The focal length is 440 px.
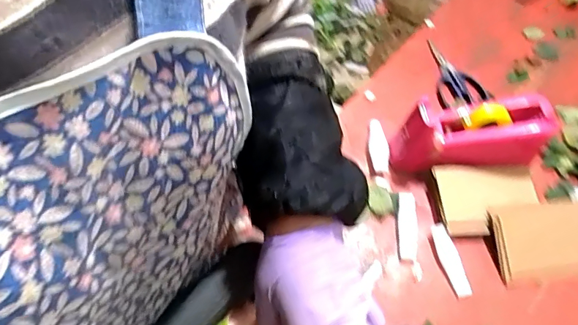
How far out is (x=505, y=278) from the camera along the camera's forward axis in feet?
1.842

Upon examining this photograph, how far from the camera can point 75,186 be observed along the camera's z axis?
213mm

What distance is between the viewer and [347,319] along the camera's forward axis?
32.0cm

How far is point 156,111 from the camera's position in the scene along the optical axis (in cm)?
23.4

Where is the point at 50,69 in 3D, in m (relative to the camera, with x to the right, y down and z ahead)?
(-0.102, -0.040, 0.189)

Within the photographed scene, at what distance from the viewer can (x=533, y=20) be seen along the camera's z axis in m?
0.834

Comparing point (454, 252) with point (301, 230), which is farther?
point (454, 252)

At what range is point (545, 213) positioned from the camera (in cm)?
60.1

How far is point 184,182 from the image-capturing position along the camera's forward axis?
0.882ft

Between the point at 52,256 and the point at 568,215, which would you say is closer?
the point at 52,256

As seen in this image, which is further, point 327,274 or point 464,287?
point 464,287

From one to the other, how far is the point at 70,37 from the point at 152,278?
0.181 m

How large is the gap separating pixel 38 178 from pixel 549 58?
0.841 meters

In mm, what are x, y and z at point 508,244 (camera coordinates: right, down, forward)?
(283, 105, 568)

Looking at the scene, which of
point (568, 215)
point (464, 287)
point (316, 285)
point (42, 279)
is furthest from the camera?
point (568, 215)

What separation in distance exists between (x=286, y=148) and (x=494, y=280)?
38.7 cm

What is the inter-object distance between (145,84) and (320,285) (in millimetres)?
189

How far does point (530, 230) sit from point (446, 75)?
0.291 meters

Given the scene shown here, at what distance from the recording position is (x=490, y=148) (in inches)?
24.68

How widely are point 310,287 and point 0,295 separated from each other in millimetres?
192

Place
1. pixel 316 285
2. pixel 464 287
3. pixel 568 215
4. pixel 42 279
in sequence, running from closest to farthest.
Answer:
pixel 42 279, pixel 316 285, pixel 464 287, pixel 568 215

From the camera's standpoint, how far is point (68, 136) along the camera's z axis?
8.05 inches

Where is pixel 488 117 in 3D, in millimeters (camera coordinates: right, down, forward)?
(272, -61, 601)
